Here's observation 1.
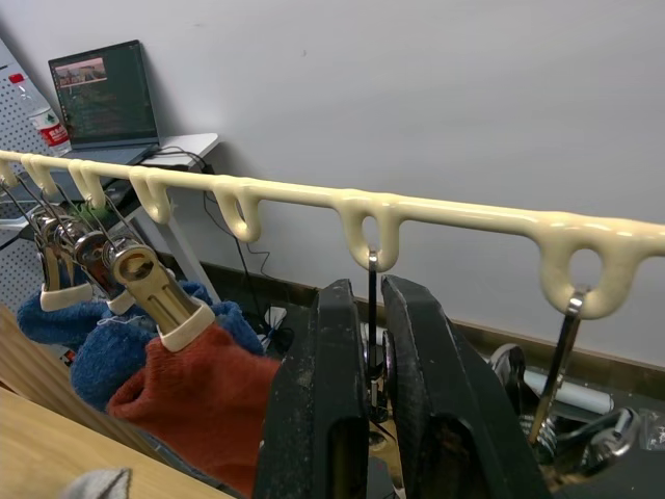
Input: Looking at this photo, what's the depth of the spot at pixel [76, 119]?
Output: approximately 44.4 inches
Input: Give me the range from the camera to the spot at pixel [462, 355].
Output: approximately 2.7 inches
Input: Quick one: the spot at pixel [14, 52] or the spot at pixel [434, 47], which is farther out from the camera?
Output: the spot at pixel [14, 52]
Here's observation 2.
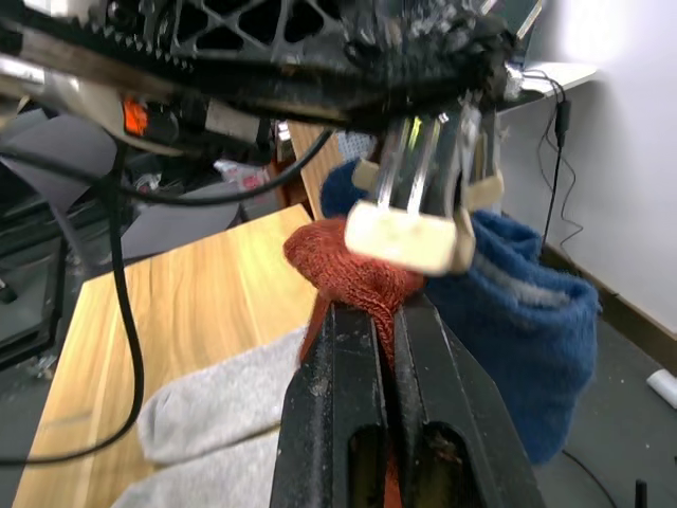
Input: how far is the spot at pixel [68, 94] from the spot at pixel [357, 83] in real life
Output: approximately 3.3 inches
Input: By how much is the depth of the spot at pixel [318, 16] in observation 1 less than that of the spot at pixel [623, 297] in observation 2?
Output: 10.7 inches
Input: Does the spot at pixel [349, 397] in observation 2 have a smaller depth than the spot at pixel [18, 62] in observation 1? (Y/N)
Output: Y
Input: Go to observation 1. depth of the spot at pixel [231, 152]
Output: approximately 40.0 inches
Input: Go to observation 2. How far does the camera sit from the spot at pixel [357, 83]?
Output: approximately 3.5 inches
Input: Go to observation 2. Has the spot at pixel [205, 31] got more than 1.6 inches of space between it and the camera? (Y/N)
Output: Y
